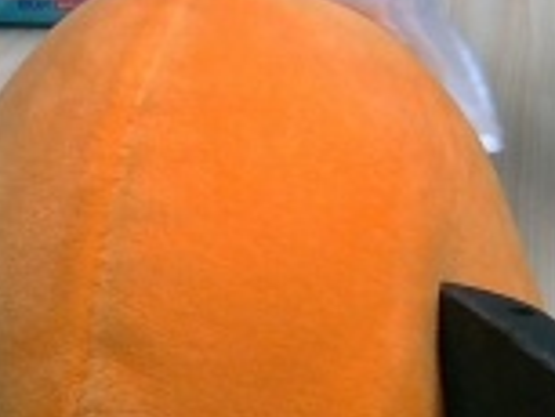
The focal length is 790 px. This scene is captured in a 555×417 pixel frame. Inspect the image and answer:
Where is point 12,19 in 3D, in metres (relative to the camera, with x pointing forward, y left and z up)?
(0.316, 0.108, 0.077)

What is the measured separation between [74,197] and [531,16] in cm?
35.4

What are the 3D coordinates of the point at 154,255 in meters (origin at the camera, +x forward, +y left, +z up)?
(0.083, 0.013, -0.005)

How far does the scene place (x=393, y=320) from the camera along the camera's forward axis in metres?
0.09

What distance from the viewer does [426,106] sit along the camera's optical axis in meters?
0.12

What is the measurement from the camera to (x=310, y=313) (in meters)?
0.09

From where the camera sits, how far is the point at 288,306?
86 millimetres

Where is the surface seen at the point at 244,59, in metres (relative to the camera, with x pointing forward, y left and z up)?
(0.100, 0.004, 0.018)

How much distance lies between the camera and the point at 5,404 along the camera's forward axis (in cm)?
8.0

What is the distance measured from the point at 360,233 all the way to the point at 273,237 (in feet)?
0.04

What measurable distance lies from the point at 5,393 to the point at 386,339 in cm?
4.2

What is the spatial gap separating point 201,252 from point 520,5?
0.36 metres

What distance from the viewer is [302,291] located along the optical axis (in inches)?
3.43

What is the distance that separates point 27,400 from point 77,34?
52mm

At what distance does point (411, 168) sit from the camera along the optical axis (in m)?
0.10

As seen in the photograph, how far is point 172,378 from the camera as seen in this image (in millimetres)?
80

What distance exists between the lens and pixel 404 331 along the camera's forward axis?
9.2 cm

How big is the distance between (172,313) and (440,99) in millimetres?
62
